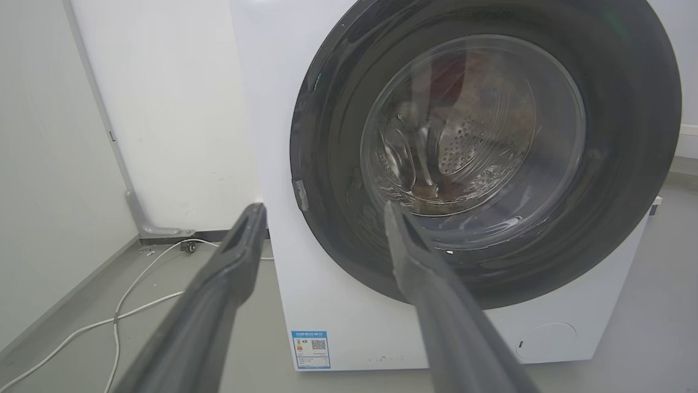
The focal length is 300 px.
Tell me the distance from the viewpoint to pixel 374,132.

0.446 m

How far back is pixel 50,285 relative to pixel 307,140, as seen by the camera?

0.370 m

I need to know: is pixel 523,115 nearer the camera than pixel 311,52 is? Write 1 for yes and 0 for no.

0

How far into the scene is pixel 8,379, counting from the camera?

0.656 m

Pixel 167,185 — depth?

1.094 m

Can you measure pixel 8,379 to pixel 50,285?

0.239 m

